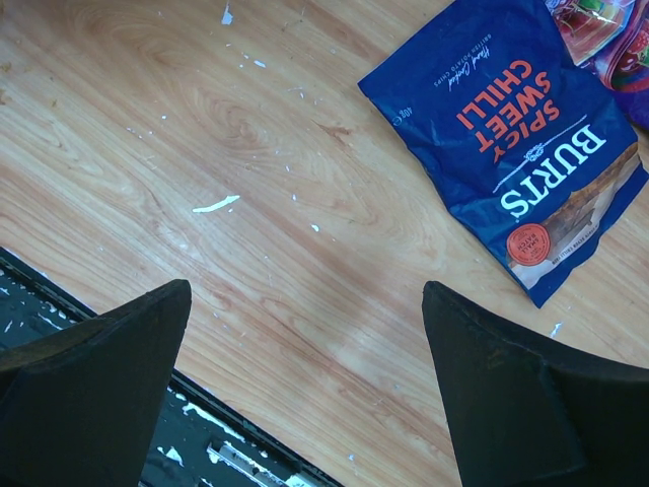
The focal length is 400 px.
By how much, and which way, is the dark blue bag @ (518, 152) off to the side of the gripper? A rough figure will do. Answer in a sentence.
The left/right gap between the gripper fingers and the dark blue bag @ (518, 152) measures 14 centimeters right.
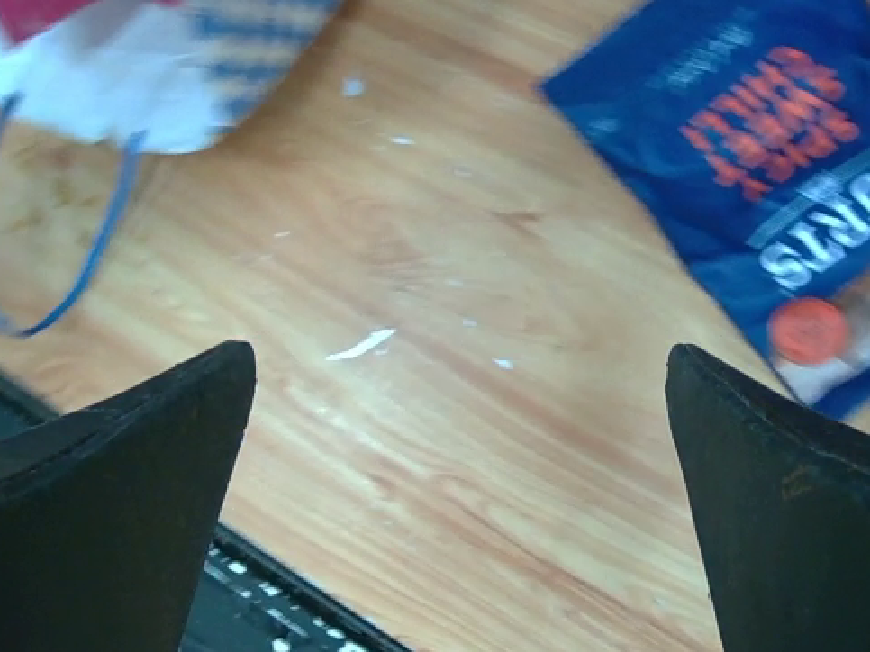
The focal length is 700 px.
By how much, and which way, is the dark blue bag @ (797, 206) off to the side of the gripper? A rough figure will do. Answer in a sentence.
The left/right gap between the gripper fingers and the dark blue bag @ (797, 206) measures 14 centimeters right.
